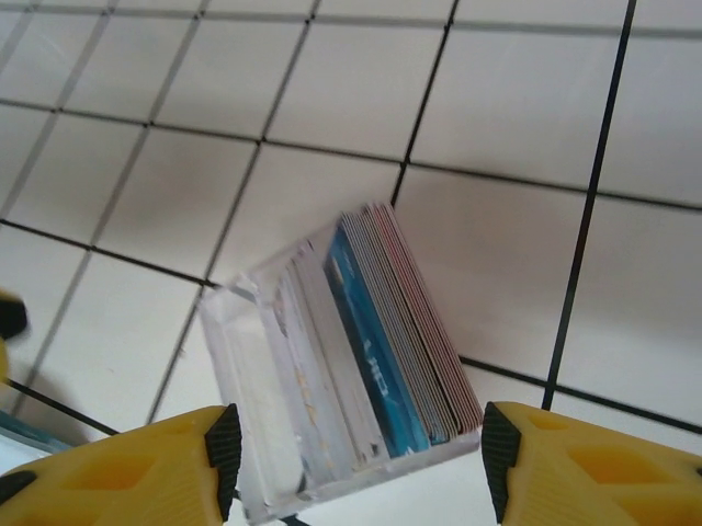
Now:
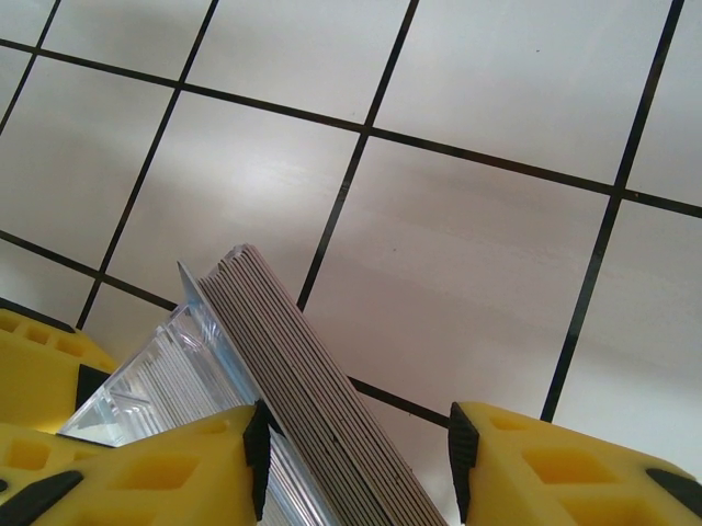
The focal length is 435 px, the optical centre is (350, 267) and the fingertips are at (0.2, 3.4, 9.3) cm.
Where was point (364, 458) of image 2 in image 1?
[431, 341]
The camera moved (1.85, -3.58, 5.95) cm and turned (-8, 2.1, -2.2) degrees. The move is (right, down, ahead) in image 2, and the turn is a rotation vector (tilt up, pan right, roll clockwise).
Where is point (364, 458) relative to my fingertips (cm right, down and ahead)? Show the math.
Match in image 1: (431, 341)
Lens distortion: small
Corrected for the turn = (431, 341) rotated by (8, -2.1, 2.2) degrees = (412, 282)
Shift in y = 282 - 458 = -176 px
Pixels from centre = 282 - 267 = 15 px
Depth = (focal length * move down - pixels from centre * move ahead) / shift = (435 * (-3.58) - 15 * 5.95) / (-176) = (-1557.3 - 89.25) / (-176) = -1646.55 / (-176) = 9.4 cm
Right of the camera = (x - centre x) * depth / focal length = (364 - 350) * 9.4 / 435 = 0.3 cm
Down from the camera = (y - centre y) * depth / focal length = (458 - 267) * 9.4 / 435 = 4.1 cm
From the fingertips = (right, down, depth) - fingertips = (0.3, 4.1, 9.4) - (0.2, 3.4, 9.3) = (0.1, 0.7, 0.1) cm
Would the fingertips close on that exact spot? yes
